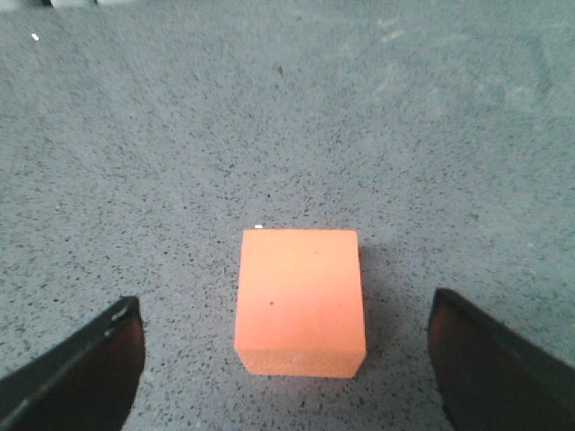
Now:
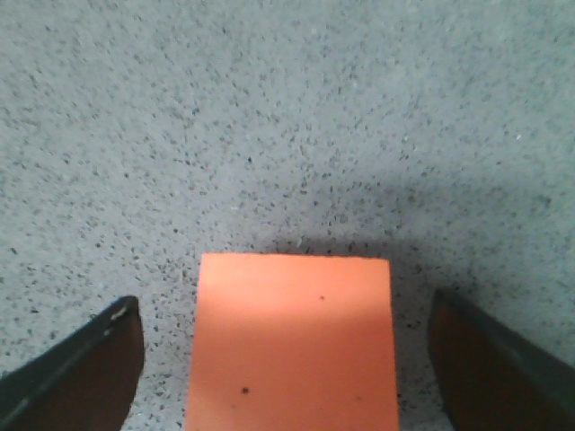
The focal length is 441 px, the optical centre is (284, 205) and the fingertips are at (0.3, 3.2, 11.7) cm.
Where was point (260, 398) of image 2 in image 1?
[281, 307]
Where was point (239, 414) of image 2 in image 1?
[268, 315]
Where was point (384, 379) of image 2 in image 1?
[354, 295]
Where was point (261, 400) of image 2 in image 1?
[281, 308]
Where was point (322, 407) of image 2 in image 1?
[318, 311]
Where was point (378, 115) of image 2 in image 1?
[356, 165]
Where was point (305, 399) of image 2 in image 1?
[308, 307]
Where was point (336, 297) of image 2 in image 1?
[325, 251]
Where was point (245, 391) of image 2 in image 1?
[272, 304]
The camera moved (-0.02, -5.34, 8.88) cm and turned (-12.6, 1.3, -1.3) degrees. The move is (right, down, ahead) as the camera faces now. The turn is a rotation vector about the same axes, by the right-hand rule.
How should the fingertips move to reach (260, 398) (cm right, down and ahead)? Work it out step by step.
Match in image 1: (281, 307)
Lens distortion: small
With the camera's turn undone = (281, 307) rotated by (12.6, -1.3, 1.3) degrees = (270, 208)
Parallax in y = 208 - 398 = -190 px
Pixels from centre = 208 - 205 = 3 px
Depth = (focal length * move down - pixels from centre * move ahead) / parallax = (441 * (-5.34) - 3 * 8.88) / (-190) = (-2354.94 - 26.64) / (-190) = -2381.58 / (-190) = 12.5 cm
Right of the camera = (x - centre x) * depth / focal length = (260 - 284) * 12.5 / 441 = -0.7 cm
Down from the camera = (y - centre y) * depth / focal length = (398 - 205) * 12.5 / 441 = 5.5 cm
From the fingertips = (right, down, depth) - fingertips = (-0.7, 5.5, 12.5) - (0.3, 3.2, 11.7) = (-1.0, 2.3, 0.8) cm
If I closed now, would that point be between the fingertips? no
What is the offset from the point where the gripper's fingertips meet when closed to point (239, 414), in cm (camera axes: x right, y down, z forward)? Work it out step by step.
Match in image 1: (268, 315)
Lens distortion: small
With the camera's turn undone = (268, 315) rotated by (12.6, -1.3, 1.3) degrees = (257, 215)
Parallax in y = 215 - 414 = -199 px
Pixels from centre = 215 - 205 = 10 px
Depth = (focal length * move down - pixels from centre * move ahead) / parallax = (441 * (-5.34) - 10 * 8.88) / (-199) = (-2354.94 - 88.8) / (-199) = -2443.74 / (-199) = 12.3 cm
Right of the camera = (x - centre x) * depth / focal length = (239 - 284) * 12.3 / 441 = -1.3 cm
Down from the camera = (y - centre y) * depth / focal length = (414 - 205) * 12.3 / 441 = 5.8 cm
From the fingertips = (right, down, depth) - fingertips = (-1.3, 5.8, 12.3) - (0.3, 3.2, 11.7) = (-1.6, 2.6, 0.6) cm
If I closed now, would that point be between the fingertips? no
